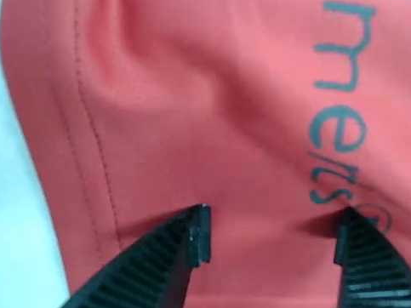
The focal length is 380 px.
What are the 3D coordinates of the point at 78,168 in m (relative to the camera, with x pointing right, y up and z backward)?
(-0.036, -0.004, -0.113)

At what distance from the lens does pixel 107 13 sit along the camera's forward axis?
0.320 ft

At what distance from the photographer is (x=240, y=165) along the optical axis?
0.370 ft

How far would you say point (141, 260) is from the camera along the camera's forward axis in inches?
3.88

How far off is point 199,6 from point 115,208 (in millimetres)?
63

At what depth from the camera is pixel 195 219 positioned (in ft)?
0.376

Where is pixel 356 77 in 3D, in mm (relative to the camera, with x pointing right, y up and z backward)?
(40, 20, -100)

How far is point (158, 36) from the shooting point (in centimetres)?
9.9

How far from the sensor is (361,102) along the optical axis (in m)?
0.100

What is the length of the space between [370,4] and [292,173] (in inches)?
1.93

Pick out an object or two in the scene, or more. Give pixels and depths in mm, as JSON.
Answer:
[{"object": "red shirt", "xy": [236, 111], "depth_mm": 105}]

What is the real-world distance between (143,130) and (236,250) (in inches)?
2.02

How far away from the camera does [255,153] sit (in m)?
0.111

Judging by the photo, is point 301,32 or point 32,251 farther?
point 32,251

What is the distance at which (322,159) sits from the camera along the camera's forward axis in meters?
0.106

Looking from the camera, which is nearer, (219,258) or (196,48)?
(196,48)

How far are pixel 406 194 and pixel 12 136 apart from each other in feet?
0.374

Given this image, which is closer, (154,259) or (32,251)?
(154,259)
